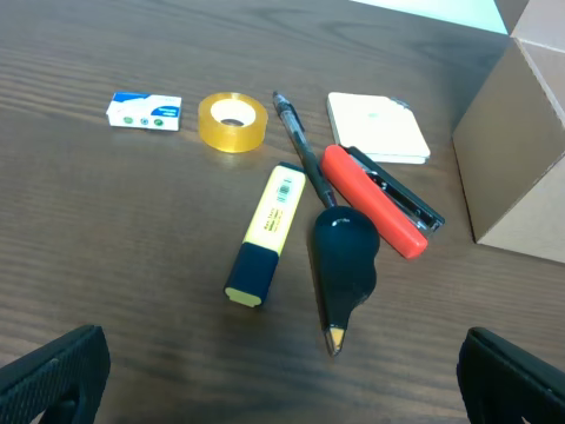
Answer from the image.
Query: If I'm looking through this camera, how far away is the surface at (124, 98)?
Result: approximately 298 millimeters
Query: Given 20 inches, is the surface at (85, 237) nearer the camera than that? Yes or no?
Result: yes
